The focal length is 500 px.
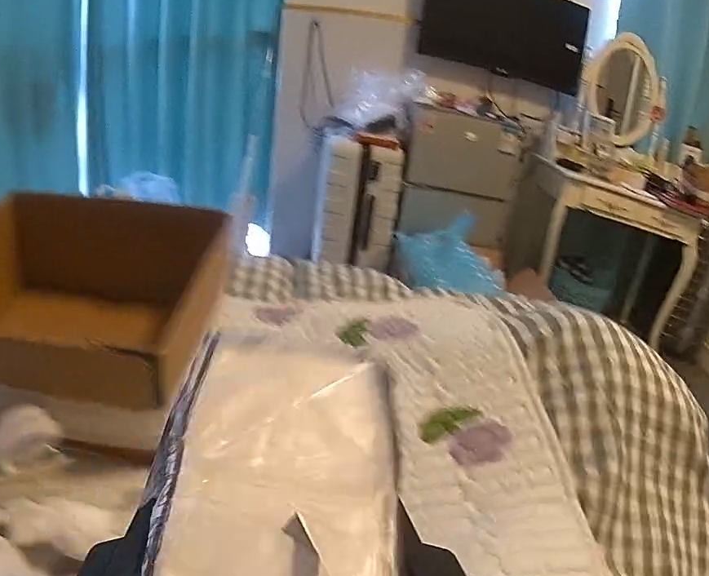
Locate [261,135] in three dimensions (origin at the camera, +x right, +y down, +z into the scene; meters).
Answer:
(-0.399, -0.700, 2.196)

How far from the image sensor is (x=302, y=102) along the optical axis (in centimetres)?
207.2

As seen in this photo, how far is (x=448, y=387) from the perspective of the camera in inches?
15.54

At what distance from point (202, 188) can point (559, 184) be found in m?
1.549

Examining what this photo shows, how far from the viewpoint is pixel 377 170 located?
1777mm

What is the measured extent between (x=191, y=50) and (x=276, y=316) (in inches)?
76.62

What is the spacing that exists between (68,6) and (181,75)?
0.635 meters

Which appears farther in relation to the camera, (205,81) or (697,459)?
(205,81)

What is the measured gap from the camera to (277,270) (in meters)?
0.574

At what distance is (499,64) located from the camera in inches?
76.27

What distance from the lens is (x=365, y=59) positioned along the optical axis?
1989mm

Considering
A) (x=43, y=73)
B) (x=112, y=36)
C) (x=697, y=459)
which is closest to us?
(x=697, y=459)

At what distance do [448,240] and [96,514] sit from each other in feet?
4.763

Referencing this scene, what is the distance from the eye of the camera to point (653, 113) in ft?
6.336

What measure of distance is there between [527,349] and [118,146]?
88.35 inches

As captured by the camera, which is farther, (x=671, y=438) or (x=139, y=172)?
(x=139, y=172)

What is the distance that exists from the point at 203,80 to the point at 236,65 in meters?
0.158

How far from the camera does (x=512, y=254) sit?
6.921 feet

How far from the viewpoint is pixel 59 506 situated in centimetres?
23.0

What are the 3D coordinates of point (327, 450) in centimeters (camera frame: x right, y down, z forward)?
(-0.5, 3.3, 9.9)

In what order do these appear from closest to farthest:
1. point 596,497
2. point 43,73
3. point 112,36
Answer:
point 596,497 < point 43,73 < point 112,36

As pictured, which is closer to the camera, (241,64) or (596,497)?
(596,497)

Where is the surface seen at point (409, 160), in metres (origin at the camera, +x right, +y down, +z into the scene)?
(0.206, -0.465, 1.791)
